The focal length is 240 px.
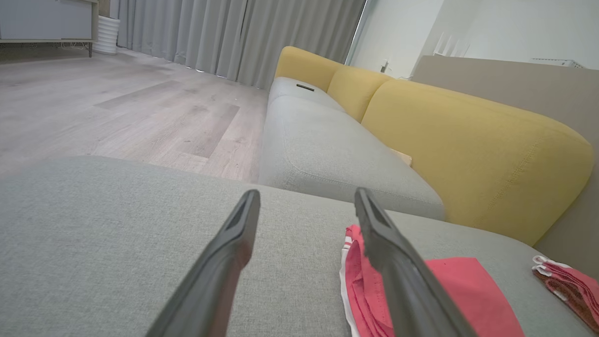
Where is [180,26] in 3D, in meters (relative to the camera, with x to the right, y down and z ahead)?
(-1.554, -1.864, 3.188)

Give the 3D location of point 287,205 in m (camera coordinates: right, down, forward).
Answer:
(-0.019, 0.060, 0.395)

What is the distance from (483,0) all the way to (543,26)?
0.610 metres

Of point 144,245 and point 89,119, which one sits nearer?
point 144,245

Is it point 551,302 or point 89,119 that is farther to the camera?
point 89,119

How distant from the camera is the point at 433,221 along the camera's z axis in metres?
0.516

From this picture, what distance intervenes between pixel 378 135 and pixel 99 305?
4.598ft

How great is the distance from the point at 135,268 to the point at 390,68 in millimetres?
2360

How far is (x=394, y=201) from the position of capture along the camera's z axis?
68.6 cm

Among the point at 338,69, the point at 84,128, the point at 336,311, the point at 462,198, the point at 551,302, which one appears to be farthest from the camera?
the point at 338,69

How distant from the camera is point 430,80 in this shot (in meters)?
1.568

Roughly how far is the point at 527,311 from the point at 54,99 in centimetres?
200.4

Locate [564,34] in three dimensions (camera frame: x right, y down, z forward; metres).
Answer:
(1.273, -0.649, 1.062)

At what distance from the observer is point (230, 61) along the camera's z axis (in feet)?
11.189

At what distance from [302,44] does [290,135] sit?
3057 millimetres

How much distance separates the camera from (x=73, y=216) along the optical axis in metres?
0.252

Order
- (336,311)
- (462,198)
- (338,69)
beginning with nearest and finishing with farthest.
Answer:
(336,311), (462,198), (338,69)

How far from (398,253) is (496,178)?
81.6 cm

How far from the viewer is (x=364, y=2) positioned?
327.9 cm

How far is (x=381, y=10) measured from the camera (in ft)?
8.858

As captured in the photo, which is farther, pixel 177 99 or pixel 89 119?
pixel 177 99

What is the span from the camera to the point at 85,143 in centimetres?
101.7

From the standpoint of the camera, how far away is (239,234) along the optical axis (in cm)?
7.8
